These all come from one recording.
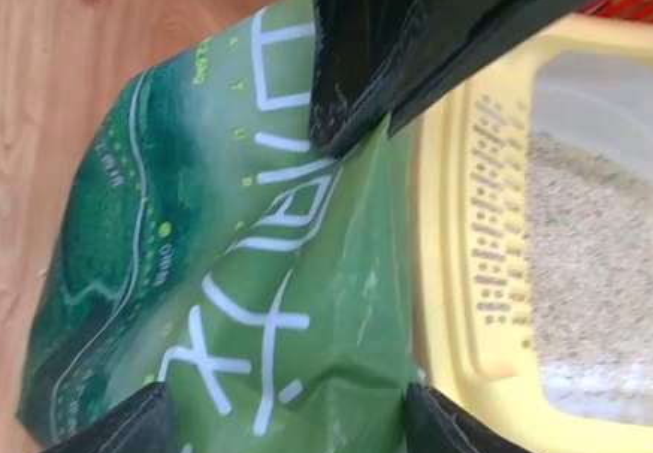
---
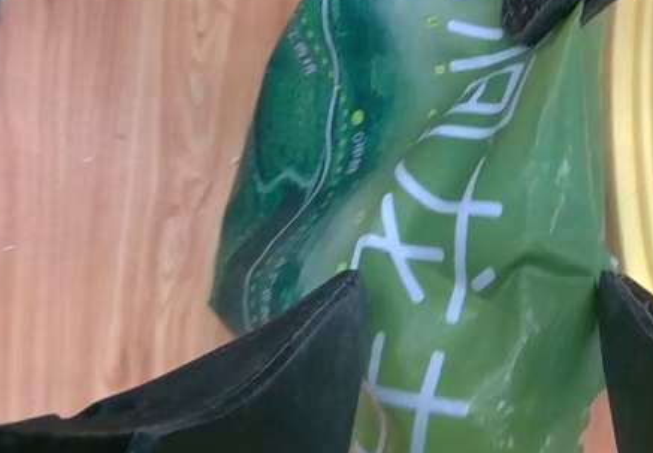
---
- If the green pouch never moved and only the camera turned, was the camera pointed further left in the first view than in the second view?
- no
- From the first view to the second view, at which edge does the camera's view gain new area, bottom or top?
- bottom
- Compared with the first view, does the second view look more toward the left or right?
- left
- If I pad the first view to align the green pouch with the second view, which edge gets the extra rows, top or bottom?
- bottom
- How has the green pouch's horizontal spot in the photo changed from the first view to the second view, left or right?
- right
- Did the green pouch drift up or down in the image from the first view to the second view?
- up
